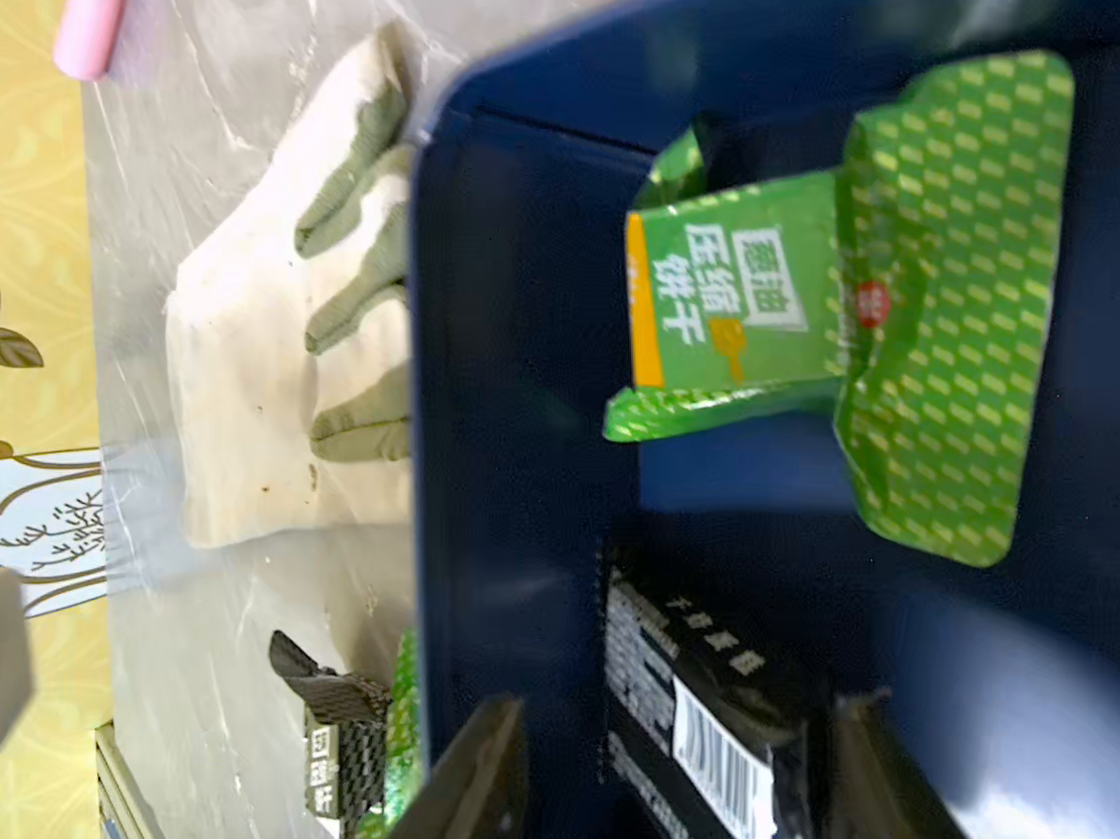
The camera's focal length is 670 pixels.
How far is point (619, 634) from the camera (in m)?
0.134
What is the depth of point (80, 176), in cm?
54.3
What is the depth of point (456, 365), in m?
0.120
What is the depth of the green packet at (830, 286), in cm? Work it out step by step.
Physical span ≈ 6.8 cm
Edges: (628, 262), (1050, 313)
Span in the image = √((1050 - 628)² + (313 - 262)²) = 425 px
Depth = focal length × physical span / span in the image = 670 × 6.8 / 425 = 10.7 cm
